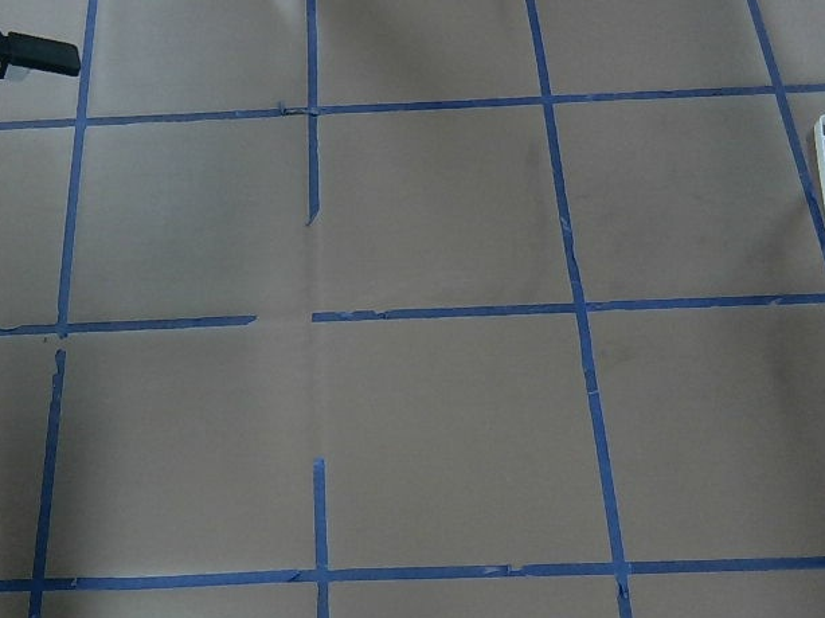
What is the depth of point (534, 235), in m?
0.906
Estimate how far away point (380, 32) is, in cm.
102.4
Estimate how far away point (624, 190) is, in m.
0.922
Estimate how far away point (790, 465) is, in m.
0.802
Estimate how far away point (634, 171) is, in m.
0.935
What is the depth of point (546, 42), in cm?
99.9
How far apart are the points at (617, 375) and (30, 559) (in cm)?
54.1
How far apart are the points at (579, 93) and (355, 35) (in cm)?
24.7
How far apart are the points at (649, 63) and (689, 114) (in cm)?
7.4
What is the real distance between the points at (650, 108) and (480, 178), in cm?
19.2
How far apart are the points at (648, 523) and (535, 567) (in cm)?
10.5
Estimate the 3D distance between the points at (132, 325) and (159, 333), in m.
0.029
